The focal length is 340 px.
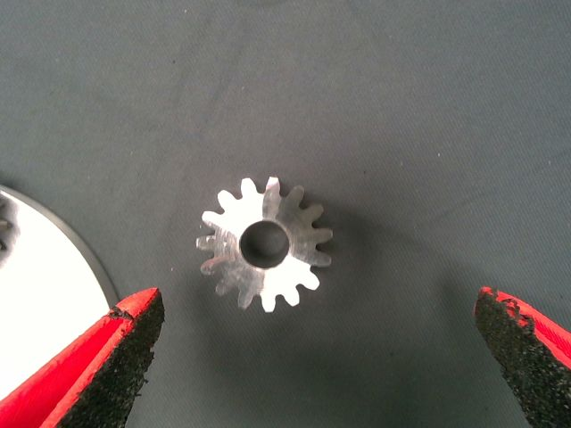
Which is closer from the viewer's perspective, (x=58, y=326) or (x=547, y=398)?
(x=547, y=398)

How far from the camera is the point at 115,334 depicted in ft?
0.245

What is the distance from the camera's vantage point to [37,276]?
12.2cm

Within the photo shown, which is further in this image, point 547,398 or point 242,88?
point 242,88

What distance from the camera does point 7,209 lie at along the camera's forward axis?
119 mm

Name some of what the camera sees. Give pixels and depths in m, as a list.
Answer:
- smaller gear [264,242]: 0.128 m
- teeth [309,279]: 0.124 m

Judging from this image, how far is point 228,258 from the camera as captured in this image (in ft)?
0.403

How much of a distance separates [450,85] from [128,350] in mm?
134

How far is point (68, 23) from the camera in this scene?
0.397 feet

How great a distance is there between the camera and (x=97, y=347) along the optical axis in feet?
0.233

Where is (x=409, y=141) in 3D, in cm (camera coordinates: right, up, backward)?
(4.5, 2.6, -12.8)

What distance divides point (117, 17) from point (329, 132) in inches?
3.41

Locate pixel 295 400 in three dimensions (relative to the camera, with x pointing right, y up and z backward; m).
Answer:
(0.002, -0.076, -0.135)

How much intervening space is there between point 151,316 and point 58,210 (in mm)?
69

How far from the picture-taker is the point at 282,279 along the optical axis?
0.123 m

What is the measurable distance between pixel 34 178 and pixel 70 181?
0.013 meters

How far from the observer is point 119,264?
12.9 cm

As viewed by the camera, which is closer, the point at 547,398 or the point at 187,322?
the point at 547,398
